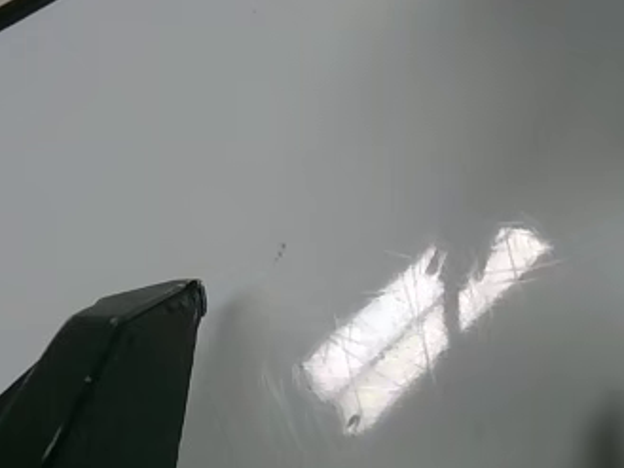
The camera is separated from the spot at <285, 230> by thirteen centimetres.
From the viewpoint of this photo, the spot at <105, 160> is thirteen centimetres away.
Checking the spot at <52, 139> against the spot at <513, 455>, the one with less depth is the spot at <513, 455>.
